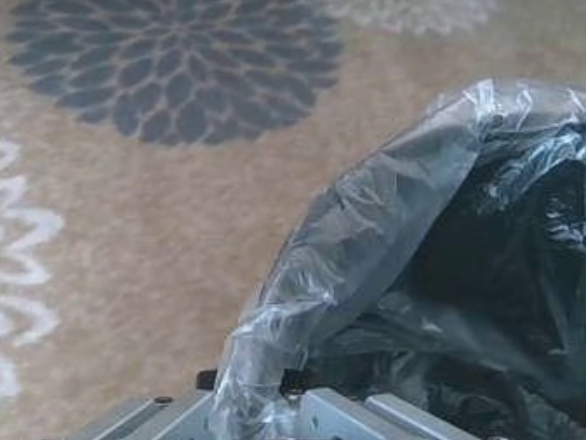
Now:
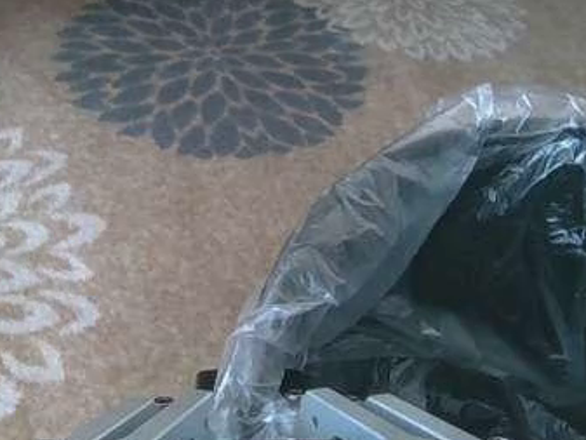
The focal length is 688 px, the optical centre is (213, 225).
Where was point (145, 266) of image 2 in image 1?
[106, 267]
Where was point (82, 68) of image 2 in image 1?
[38, 49]
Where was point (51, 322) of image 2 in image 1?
[4, 331]
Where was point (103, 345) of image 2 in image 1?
[61, 355]
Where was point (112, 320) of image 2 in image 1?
[70, 327]
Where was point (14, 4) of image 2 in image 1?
out of view
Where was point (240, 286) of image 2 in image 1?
[210, 285]
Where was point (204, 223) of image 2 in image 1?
[169, 217]
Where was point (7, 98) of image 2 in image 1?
out of view
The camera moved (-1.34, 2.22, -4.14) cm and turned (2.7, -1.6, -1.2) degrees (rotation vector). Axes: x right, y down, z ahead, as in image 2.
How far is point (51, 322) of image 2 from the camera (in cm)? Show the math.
In image 1: (4, 331)
Lens distortion: small
Corrected for the turn = (4, 331) rotated by (-2.7, 1.6, 1.2) degrees = (21, 359)
Disparity in y = 359 − 322 = 37 px
Pixels from centre = 359 − 225 = 134 px
Depth = (focal length × move down − pixels from centre × move ahead) / disparity = (688 × 2.22 − 134 × (-4.14)) / 37 = (1527.36 − (-554.76)) / 37 = 2082.12 / 37 = 56.3 cm
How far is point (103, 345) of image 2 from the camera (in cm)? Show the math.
In image 1: (61, 355)
Lens distortion: small
Corrected for the turn = (61, 355) rotated by (-2.7, 1.6, 1.2) degrees = (77, 385)
Disparity in y = 385 − 345 = 40 px
Pixels from centre = 385 − 225 = 160 px
Depth = (focal length × move down − pixels from centre × move ahead) / disparity = (688 × 2.22 − 160 × (-4.14)) / 40 = (1527.36 − (-662.4)) / 40 = 2189.76 / 40 = 54.7 cm
